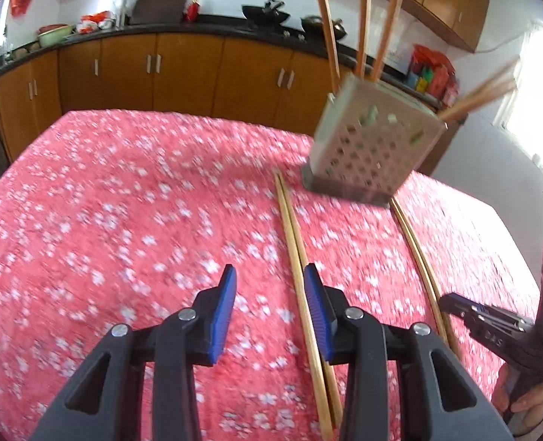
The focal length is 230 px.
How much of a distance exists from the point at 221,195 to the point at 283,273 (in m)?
0.098

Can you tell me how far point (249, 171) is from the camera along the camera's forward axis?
10.19 inches

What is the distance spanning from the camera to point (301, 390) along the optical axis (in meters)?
0.118

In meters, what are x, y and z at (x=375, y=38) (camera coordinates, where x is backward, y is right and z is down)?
(-1.286, 0.852, -1.469)

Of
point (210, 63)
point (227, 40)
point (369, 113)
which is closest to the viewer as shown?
point (369, 113)

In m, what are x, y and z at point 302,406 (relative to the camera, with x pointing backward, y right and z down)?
(-0.111, 0.019, 0.118)

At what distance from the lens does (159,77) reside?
97.8 cm

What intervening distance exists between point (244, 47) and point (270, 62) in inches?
6.31

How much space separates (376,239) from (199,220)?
0.183 meters

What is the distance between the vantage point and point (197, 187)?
8.64 inches

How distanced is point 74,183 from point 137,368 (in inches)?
8.68

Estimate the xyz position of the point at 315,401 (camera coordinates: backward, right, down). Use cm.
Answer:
(-11.4, 2.8, 11.8)

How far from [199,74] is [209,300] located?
1.294 metres

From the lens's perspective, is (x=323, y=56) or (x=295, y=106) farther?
(x=295, y=106)

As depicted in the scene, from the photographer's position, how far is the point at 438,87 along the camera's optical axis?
4.086ft

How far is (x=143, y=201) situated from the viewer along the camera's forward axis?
18.9 centimetres

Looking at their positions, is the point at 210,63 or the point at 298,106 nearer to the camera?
the point at 210,63

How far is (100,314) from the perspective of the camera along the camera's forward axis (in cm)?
11.4

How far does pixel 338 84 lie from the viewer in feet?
0.599

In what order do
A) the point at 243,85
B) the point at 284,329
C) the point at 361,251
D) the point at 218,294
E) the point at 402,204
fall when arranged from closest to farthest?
the point at 218,294 → the point at 284,329 → the point at 361,251 → the point at 402,204 → the point at 243,85

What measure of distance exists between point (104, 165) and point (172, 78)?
112.9 cm

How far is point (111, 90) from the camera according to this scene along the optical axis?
95.6cm

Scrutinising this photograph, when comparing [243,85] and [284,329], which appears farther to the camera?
[243,85]
